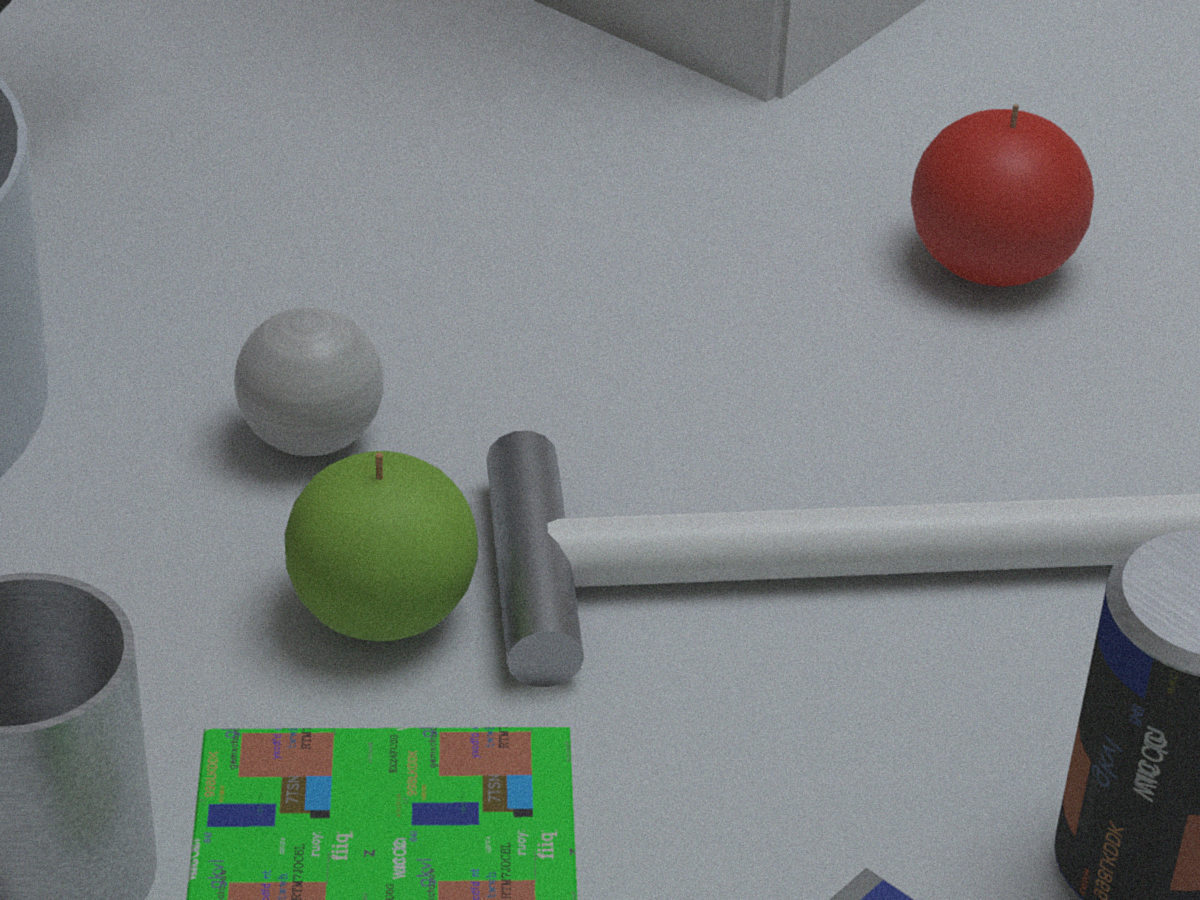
Let me check the distance from the hammer near (x=766, y=546) to the spot at (x=1004, y=158). (Unit: millimetres)
I get 221 millimeters.

From where this photo was taken, how far away is the ball near (x=309, y=381), in millimetres?
It's roughly 998 millimeters from the lens.

the hammer near (x=766, y=546) further than 2000 millimeters from cam
True or false?
False

How far away from the viewer does the spot at (x=1012, y=230) sit, in millimetres?
1094 millimeters.

Find the depth of the spot at (x=1004, y=158). (Unit: millimetres)
Around 1093 millimeters.

Let me know the depth of the spot at (x=385, y=392). (Unit: millimetres)
Maybe 1068 millimeters.

Give me the depth of the spot at (x=832, y=559). (Unit: millimetres)
Depth: 976 millimeters.

Camera distance of the spot at (x=329, y=385), in millimetres?
About 1000 millimeters from the camera.

